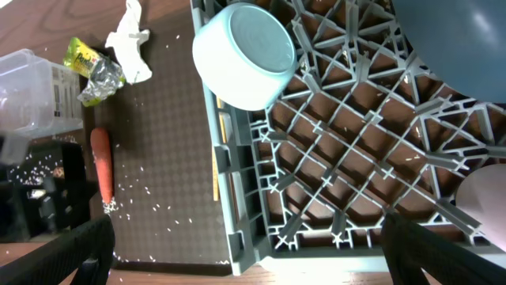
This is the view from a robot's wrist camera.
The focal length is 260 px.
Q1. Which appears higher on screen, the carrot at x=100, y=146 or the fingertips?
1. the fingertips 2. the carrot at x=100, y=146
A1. 2.

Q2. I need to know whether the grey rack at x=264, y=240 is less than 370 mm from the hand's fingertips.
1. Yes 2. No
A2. 1.

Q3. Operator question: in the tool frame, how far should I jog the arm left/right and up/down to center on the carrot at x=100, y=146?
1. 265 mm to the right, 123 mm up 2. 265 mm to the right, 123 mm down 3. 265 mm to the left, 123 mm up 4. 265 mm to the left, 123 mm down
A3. 4.

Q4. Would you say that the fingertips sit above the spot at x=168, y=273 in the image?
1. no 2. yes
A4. 2.

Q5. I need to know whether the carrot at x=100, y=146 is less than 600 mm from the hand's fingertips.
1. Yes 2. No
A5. 1.

